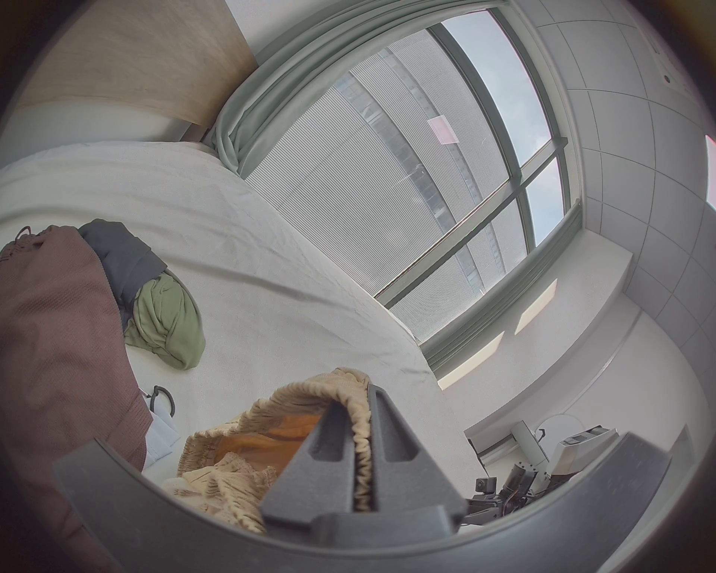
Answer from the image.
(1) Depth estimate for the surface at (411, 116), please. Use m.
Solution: In this image, the depth of the surface at (411, 116) is roughly 0.95m.
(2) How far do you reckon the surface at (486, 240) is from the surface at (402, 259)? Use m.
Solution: A straight line from the surface at (486, 240) to the surface at (402, 259) would be 0.78m long.
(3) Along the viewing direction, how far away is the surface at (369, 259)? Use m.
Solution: The surface at (369, 259) has a depth from the camera of 1.44m.
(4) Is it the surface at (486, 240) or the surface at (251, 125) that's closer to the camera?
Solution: Between the surface at (251, 125) and the surface at (486, 240), the nearer to the camera turns out to be the surface at (251, 125).
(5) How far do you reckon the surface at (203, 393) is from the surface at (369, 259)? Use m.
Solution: Measured in 3D, the distance from the surface at (203, 393) to the surface at (369, 259) is 1.33m.
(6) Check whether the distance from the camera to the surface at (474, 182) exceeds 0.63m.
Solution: yes
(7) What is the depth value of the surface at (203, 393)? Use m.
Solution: The surface at (203, 393) has a depth from the camera of 0.19m.
